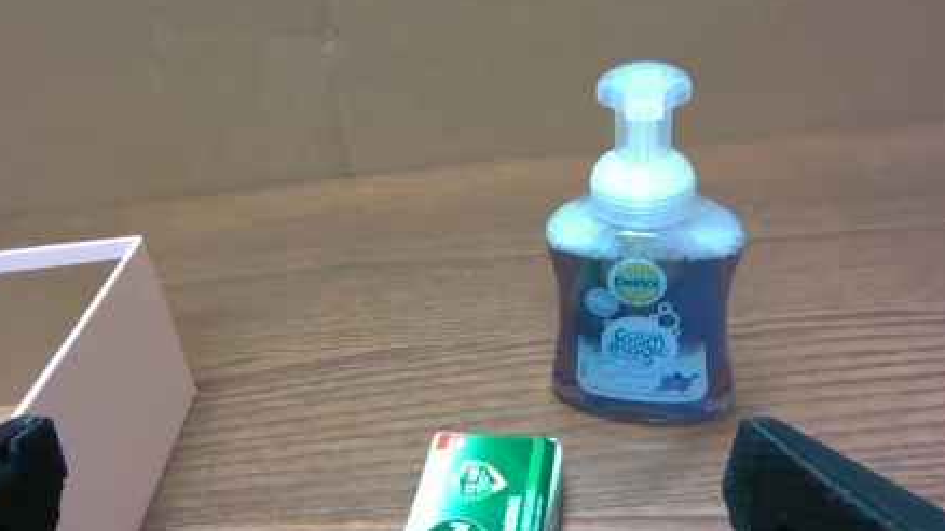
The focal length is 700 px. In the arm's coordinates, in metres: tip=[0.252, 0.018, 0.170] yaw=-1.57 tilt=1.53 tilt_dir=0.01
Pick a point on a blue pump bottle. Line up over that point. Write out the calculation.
Blue pump bottle: pixel (646, 283)
Where the gripper would land: below the picture
Gap right in the picture ≈ 0.091 m
Gap up in the picture ≈ 0.172 m
Picture right, in the arm's axes = (cos(yaw), sin(yaw)) = (cos(-1.57), sin(-1.57)) = (0.001, -1.000)
Picture up, in the arm's axes = (-sin(yaw), cos(yaw)) = (1.000, 0.001)
Move = gap right · picture right + gap up · picture up = 0.091 · (0.001, -1.000) + 0.172 · (1.000, 0.001) = (0.172, -0.091) m
Target = tip + move = (0.252, 0.018) + (0.172, -0.091) = (0.424, -0.073) m
Distance to move = √(0.172² + (-0.091)²) = 0.195 m
Already lined up (within 0.02 m)? 0.195 ≥ 0.02, so no
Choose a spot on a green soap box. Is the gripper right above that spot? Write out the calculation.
Green soap box: pixel (486, 512)
Where the gripper would land: below the picture
Gap right in the picture ≈ 0.015 m
Gap up in the picture ≈ 0.112 m
Picture right, in the arm's axes = (cos(yaw), sin(yaw)) = (cos(-1.57), sin(-1.57)) = (0.001, -1.000)
Picture up, in the arm's axes = (-sin(yaw), cos(yaw)) = (1.000, 0.001)
Move = gap right · picture right + gap up · picture up = 0.015 · (0.001, -1.000) + 0.112 · (1.000, 0.001) = (0.112, -0.015) m
Target = tip + move = (0.252, 0.018) + (0.112, -0.015) = (0.364, 0.003) m
Distance to move = √(0.112² + (-0.015)²) = 0.113 m
Lined up (within 0.02 m)? 0.113 ≥ 0.02, so no
